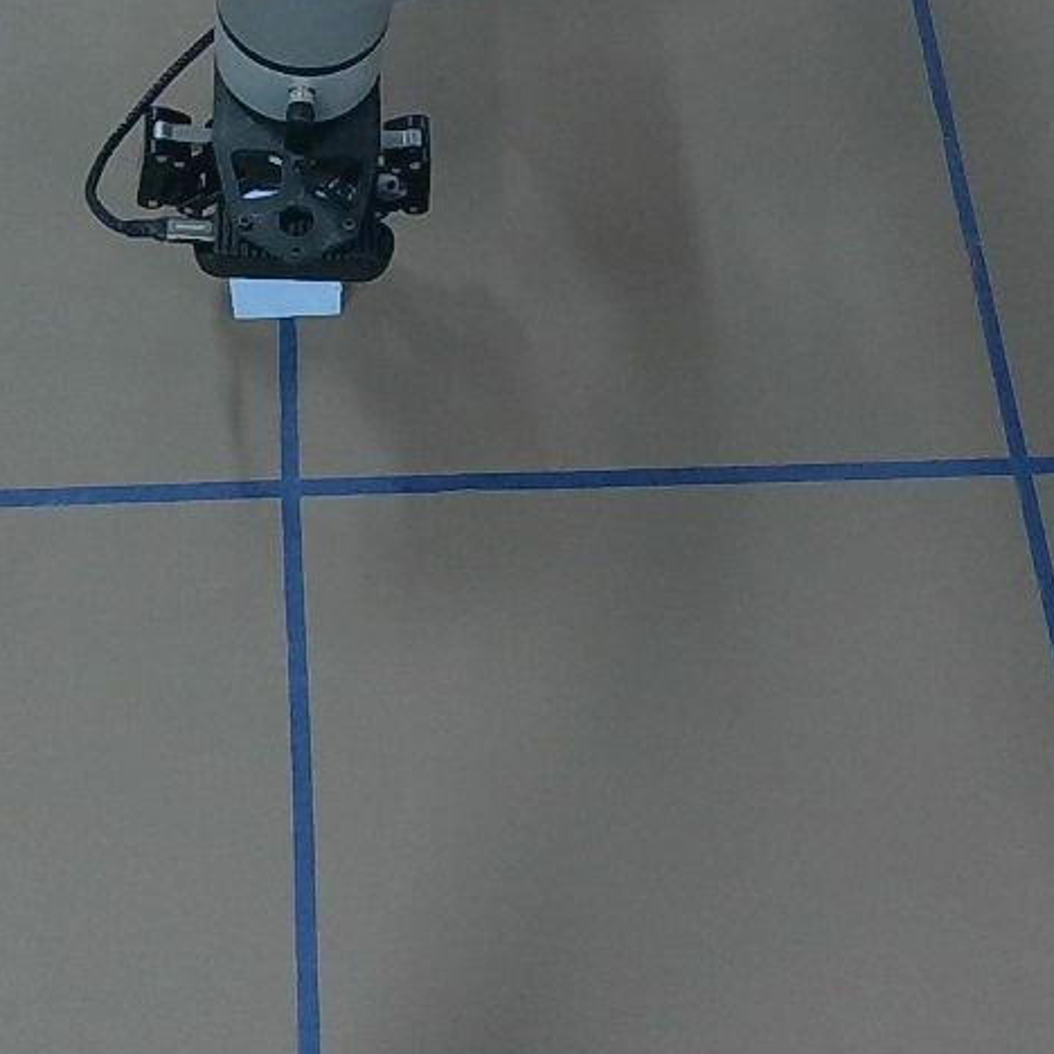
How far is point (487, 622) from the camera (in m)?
0.809
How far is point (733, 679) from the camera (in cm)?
80.6
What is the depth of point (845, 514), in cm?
84.4
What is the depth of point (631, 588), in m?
0.818
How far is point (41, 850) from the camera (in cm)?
75.3
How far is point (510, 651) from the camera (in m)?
0.804
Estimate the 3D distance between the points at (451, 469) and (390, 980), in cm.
25.6
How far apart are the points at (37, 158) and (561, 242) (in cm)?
31.0
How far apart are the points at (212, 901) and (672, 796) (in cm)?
23.2
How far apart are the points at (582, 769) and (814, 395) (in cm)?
24.8
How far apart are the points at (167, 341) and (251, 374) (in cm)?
5.2
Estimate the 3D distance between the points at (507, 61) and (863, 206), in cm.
23.0
